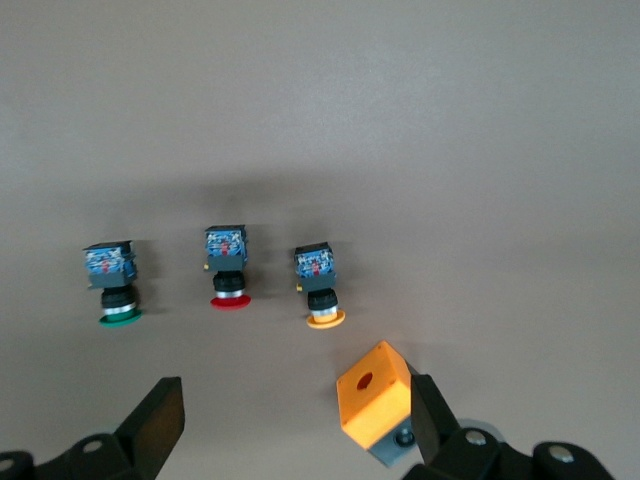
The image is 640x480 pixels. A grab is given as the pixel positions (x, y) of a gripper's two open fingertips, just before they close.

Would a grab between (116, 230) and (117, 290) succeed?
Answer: No

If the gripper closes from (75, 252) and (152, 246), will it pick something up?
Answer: Yes

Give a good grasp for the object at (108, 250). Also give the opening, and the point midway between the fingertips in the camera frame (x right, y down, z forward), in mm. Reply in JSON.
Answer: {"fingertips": [[80, 264], [152, 261]], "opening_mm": 71, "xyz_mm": [-202, 21, 379]}

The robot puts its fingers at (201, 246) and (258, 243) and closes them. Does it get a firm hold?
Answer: Yes

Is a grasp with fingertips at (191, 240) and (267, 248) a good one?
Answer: Yes

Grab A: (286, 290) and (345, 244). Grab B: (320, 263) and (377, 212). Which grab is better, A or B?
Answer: A

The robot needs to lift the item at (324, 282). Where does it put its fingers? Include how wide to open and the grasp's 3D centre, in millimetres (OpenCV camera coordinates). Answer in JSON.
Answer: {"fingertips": [[286, 269], [343, 259]], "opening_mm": 57, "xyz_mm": [-7, 23, 385]}

